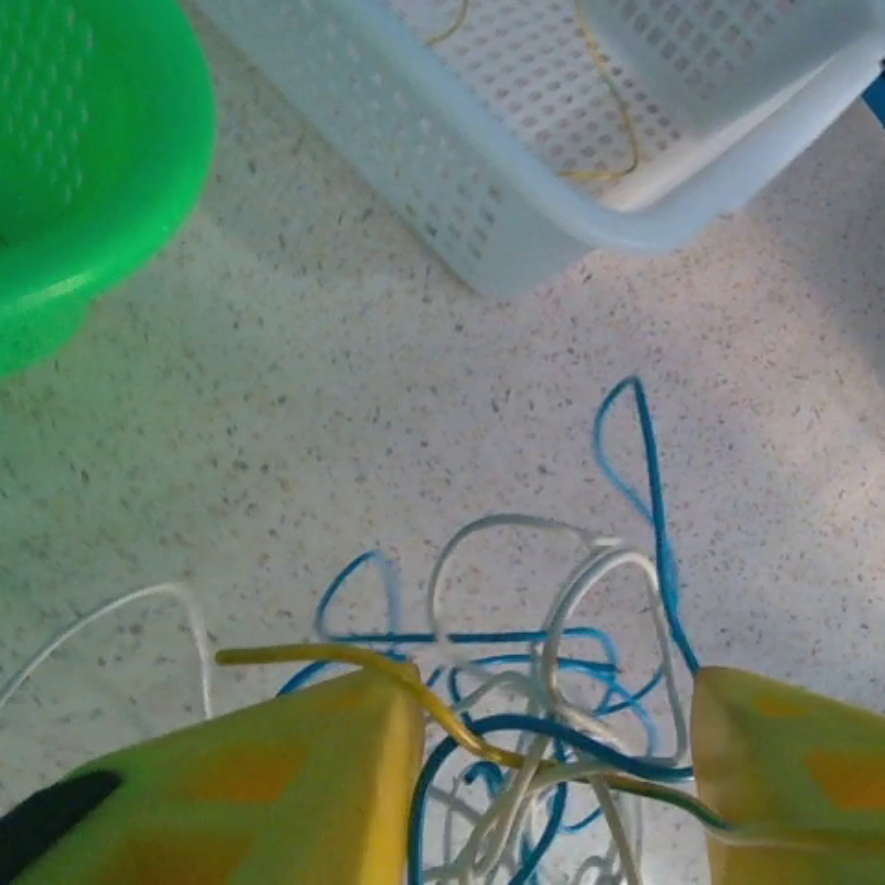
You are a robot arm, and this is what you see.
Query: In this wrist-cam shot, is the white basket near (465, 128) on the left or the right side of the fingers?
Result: Confirmed: left.
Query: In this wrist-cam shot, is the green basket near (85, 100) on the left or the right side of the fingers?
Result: Confirmed: left.
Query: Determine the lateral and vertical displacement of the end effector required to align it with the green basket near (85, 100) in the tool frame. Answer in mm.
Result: Go 129mm to the left and 68mm up.
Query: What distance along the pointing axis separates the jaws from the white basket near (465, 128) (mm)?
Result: The white basket near (465, 128) is 145mm ahead.
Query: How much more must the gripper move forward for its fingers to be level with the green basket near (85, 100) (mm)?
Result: 145mm in the pointing direction.
